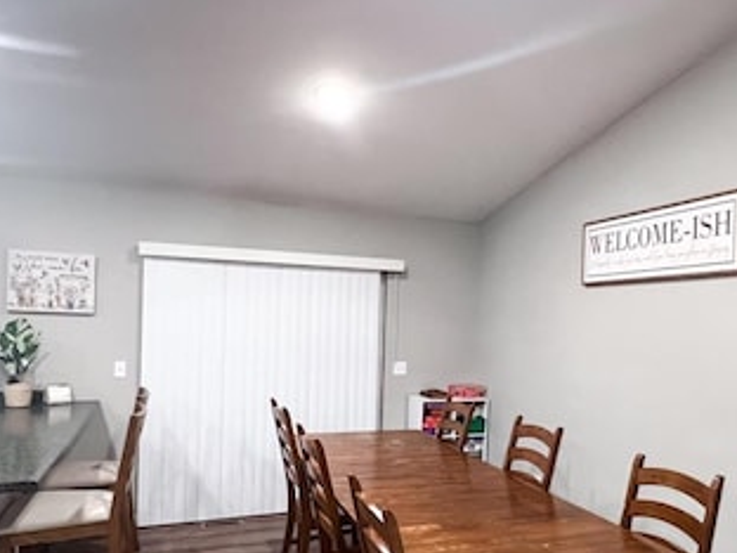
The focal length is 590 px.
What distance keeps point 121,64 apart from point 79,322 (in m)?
1.86

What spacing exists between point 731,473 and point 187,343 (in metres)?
3.40

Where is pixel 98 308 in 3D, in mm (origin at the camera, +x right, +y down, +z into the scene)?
(-1730, 239, 4094)

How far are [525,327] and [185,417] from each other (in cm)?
248

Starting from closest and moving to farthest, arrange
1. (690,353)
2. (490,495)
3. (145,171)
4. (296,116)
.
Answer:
(490,495), (690,353), (296,116), (145,171)

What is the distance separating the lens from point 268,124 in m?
3.44

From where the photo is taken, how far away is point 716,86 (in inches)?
107

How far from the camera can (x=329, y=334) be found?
449 centimetres

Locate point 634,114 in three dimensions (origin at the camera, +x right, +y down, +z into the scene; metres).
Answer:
(1.50, -0.89, 3.22)

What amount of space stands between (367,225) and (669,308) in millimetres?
2409

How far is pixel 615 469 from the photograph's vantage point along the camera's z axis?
124 inches

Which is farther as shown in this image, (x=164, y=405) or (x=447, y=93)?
(x=164, y=405)

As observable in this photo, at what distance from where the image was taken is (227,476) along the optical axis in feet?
13.9

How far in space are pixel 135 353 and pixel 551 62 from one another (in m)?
3.15

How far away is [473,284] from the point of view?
16.0 ft

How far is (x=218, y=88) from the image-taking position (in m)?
3.11

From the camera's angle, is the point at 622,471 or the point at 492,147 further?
the point at 492,147

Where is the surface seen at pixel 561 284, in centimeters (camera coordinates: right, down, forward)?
(130, 7, 378)

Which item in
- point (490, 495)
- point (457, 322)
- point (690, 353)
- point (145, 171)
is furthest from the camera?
point (457, 322)

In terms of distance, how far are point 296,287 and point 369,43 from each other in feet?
6.92

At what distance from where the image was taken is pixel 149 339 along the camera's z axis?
13.6ft

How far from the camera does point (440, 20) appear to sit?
2.57 m

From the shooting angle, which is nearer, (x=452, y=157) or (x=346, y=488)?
(x=346, y=488)
